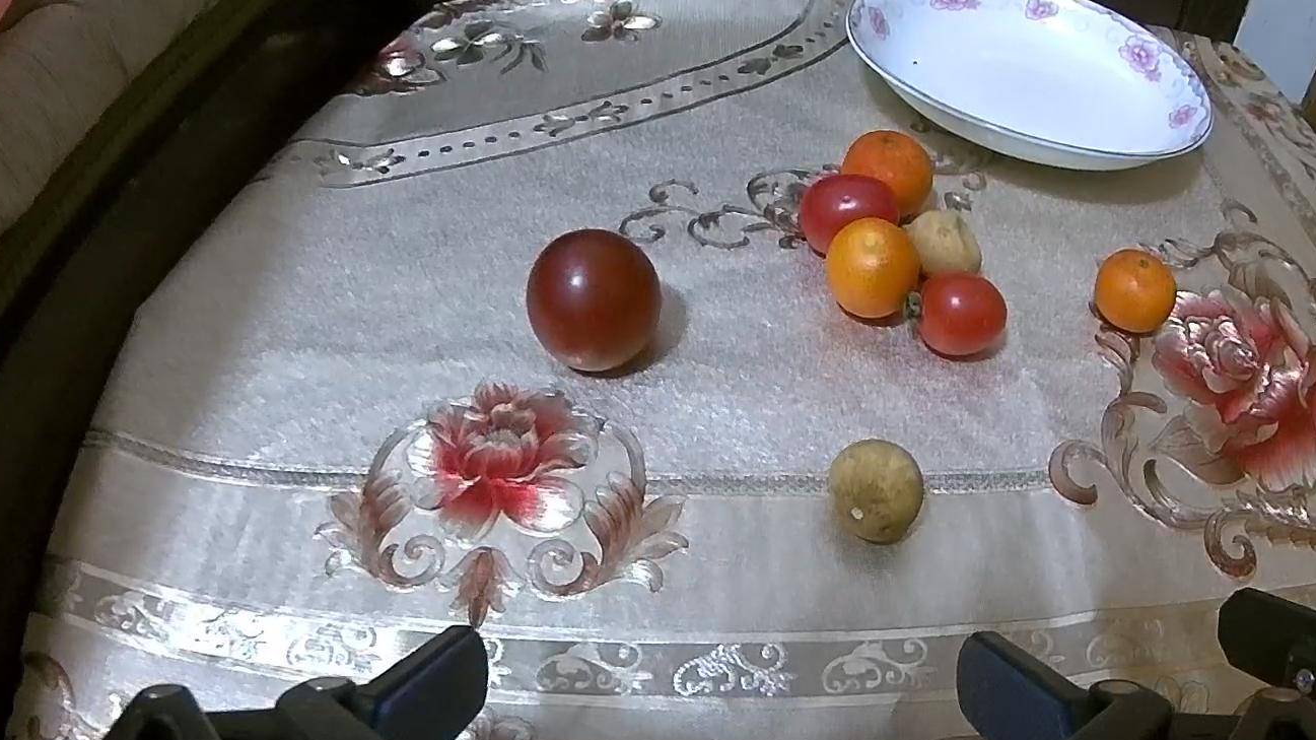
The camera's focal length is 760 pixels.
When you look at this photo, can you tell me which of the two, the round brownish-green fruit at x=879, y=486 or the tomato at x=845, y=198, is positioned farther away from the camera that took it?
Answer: Given the round brownish-green fruit at x=879, y=486 and the tomato at x=845, y=198, the farther one from the lens is the tomato.
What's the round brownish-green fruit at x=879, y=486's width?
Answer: The round brownish-green fruit at x=879, y=486 has a width of 2.5 centimeters.
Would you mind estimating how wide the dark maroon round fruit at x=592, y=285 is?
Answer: The span of the dark maroon round fruit at x=592, y=285 from edge to edge is 4.0 centimeters.
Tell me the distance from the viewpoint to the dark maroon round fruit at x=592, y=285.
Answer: The image puts the dark maroon round fruit at x=592, y=285 at a depth of 20.7 centimeters.
